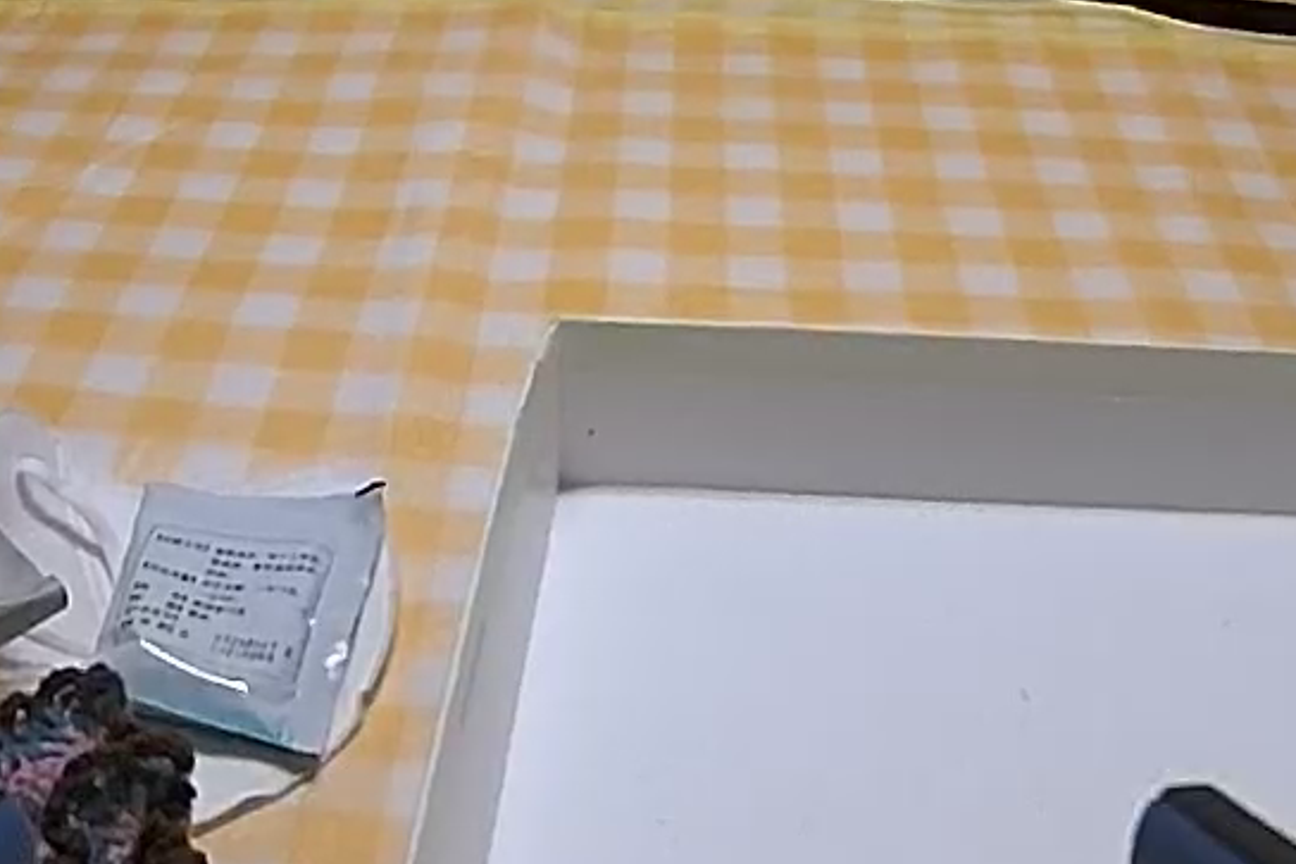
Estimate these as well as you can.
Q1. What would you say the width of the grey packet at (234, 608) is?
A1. 62 millimeters

